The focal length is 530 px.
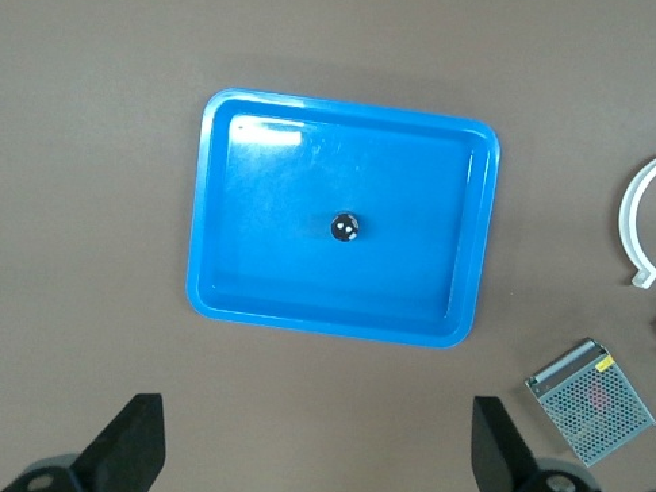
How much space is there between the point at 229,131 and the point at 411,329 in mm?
312

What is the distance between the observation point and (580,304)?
0.627 m

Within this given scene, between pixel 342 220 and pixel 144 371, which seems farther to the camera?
pixel 144 371

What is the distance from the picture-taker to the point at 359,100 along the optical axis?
0.599m

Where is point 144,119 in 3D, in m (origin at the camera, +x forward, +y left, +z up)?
(0.609, 0.212, 0.147)

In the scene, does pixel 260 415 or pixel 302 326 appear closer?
pixel 302 326

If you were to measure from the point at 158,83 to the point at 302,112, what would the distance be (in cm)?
17.1

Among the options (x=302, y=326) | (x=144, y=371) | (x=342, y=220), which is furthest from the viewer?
(x=144, y=371)

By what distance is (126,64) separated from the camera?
60.0cm

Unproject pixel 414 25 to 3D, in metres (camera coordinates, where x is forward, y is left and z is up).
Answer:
(0.583, -0.099, 0.252)

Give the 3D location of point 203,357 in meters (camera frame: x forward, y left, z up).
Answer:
(0.650, 0.151, -0.135)

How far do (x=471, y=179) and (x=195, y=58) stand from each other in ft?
1.136

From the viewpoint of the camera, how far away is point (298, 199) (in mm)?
617

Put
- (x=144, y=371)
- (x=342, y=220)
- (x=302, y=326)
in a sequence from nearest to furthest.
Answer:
(x=342, y=220) < (x=302, y=326) < (x=144, y=371)

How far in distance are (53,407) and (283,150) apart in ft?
1.401

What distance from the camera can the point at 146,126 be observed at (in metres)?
0.610

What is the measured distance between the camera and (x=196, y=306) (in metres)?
0.609

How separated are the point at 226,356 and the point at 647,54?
61.2 cm

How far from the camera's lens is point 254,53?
594 mm

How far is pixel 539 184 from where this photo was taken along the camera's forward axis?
0.606m

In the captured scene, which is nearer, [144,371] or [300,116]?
[300,116]

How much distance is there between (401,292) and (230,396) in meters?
0.246

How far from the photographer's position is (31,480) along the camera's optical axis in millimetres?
108
